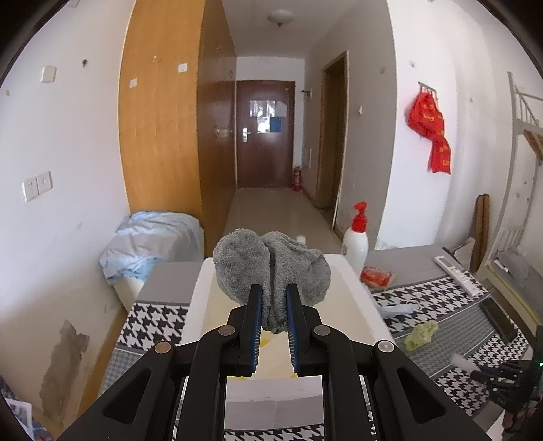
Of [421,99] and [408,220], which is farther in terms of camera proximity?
[408,220]

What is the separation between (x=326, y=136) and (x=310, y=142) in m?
0.61

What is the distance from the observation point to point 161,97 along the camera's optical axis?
0.95 metres

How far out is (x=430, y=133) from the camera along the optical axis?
0.99m

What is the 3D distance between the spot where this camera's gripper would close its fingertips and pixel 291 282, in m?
0.02

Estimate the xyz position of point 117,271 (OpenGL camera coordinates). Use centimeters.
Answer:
(-84.1, -19.5, -89.4)

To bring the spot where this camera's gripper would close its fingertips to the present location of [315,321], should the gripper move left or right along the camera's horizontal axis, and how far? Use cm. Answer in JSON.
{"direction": "right", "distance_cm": 1.9}

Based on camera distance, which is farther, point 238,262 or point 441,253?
point 441,253

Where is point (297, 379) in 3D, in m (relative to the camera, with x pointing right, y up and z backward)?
(0.017, -0.099, -0.119)

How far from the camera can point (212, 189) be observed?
1.66 meters

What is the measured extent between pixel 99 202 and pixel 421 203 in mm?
2240

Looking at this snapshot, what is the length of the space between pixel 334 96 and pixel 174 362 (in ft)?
9.49

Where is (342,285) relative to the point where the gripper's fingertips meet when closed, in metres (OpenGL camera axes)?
(0.078, -0.021, -0.092)

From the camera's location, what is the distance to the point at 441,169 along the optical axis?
111.5cm

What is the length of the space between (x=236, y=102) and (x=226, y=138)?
1.28m

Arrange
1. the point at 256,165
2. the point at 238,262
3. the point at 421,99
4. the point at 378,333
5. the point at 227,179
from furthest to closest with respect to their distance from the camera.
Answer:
the point at 256,165, the point at 227,179, the point at 421,99, the point at 378,333, the point at 238,262

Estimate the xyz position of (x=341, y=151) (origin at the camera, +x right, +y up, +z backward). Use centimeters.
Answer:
(74.6, 92.3, -205.8)

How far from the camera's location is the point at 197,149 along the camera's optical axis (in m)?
1.15

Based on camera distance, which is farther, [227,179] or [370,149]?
[227,179]

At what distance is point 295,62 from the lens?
2753mm

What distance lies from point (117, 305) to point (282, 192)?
3.08 m

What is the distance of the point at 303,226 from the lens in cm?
243.5

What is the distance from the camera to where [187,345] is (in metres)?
0.07

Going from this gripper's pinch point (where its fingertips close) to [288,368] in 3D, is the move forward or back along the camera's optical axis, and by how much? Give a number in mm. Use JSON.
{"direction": "forward", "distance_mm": 99}

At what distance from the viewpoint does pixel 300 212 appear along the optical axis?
9.229 feet

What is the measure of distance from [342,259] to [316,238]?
1963 mm

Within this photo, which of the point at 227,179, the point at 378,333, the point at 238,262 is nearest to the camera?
the point at 238,262
